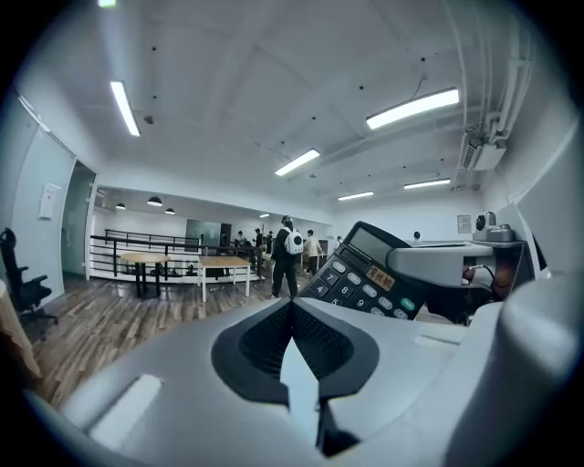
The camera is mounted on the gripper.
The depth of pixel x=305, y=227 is 7050 mm.
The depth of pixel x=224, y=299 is 2353 mm.
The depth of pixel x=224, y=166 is 3348 mm.
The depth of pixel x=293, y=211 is 4818 mm.
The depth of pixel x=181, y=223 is 5475 mm.
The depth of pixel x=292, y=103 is 1900 mm.
